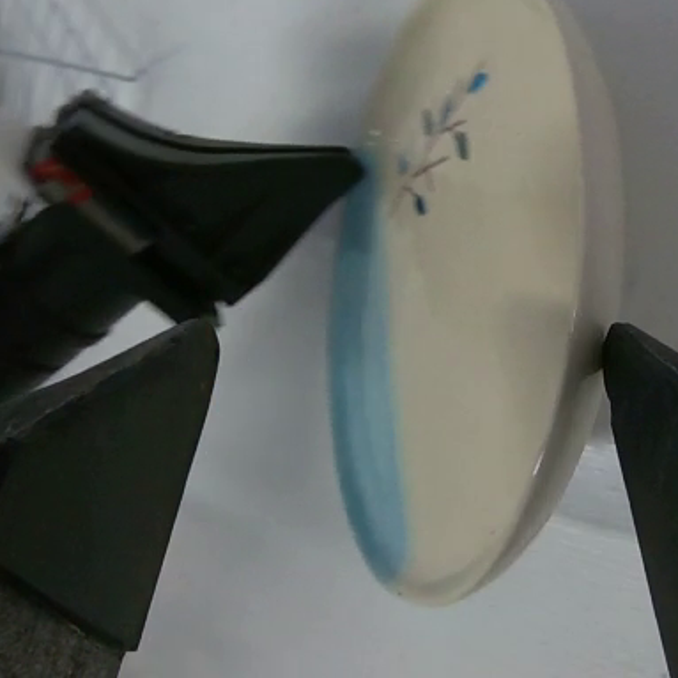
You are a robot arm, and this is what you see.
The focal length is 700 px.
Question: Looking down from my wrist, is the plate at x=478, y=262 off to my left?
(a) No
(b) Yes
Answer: a

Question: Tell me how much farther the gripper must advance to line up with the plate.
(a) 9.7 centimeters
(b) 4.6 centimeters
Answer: b

